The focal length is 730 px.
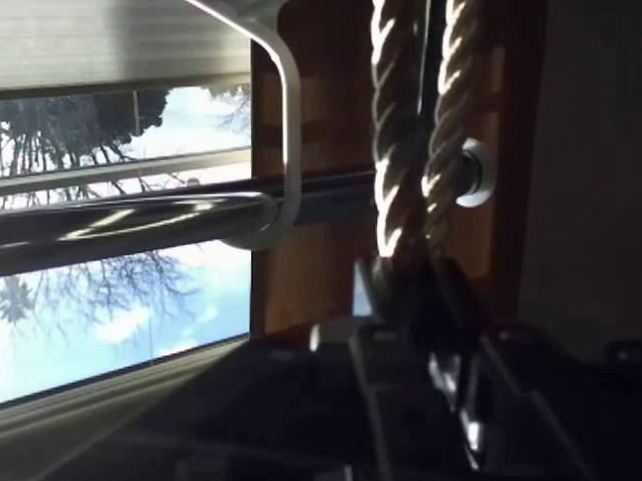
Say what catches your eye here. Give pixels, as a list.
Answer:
- rope (393,56)

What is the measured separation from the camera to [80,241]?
27.6cm

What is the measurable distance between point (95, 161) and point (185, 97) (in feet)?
0.546

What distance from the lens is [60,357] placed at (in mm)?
1139

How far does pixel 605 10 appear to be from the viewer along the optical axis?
1.124 metres

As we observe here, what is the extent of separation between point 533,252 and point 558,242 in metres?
0.048

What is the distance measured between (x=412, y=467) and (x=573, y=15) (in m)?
1.193

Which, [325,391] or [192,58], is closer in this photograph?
[325,391]

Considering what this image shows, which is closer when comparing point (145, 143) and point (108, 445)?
point (108, 445)

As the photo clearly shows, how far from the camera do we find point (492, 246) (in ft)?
3.980

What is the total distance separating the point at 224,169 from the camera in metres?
1.172

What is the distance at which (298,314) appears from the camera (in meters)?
1.040

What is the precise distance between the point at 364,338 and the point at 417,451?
3.7 centimetres

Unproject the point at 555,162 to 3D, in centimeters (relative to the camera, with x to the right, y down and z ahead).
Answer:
(38.6, -13.1, 123.2)

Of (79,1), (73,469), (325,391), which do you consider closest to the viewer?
(73,469)

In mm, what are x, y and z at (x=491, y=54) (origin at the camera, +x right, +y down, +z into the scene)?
(258, -285, 1118)

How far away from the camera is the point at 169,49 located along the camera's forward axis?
99.8 centimetres

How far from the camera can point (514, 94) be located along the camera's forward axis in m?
1.169
